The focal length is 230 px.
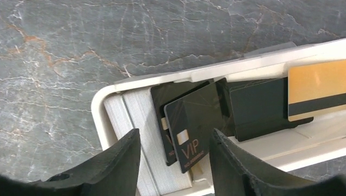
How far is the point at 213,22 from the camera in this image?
0.219 metres

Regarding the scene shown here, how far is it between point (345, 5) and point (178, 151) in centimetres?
22.8

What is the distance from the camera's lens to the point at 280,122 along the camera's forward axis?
0.773ft

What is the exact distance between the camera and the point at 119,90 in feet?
0.514

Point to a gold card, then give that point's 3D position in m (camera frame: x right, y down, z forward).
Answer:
(322, 87), at (0.154, -0.010, 0.236)

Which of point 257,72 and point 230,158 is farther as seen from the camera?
point 257,72

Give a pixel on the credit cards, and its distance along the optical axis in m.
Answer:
[257, 106], 0.228 m

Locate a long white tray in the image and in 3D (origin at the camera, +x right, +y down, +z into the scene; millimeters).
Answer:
(110,90), at (-42, -5, 156)

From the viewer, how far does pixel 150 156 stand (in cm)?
17.3

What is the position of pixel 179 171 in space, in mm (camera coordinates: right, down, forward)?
(5, 57, 178)

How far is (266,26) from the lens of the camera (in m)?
0.227

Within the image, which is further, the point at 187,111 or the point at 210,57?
the point at 210,57

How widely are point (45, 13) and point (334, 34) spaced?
27.8cm

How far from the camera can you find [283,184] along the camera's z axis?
0.062m

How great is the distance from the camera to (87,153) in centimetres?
22.1

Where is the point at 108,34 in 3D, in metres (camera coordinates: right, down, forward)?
(-0.056, -0.055, 0.207)

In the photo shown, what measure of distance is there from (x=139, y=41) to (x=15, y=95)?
0.118 m

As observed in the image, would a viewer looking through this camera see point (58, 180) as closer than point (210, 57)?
Yes

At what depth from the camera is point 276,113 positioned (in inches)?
9.13

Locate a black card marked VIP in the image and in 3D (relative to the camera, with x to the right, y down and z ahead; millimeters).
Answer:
[195,127], at (17, 23, 182)

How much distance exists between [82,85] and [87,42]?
3.9 centimetres
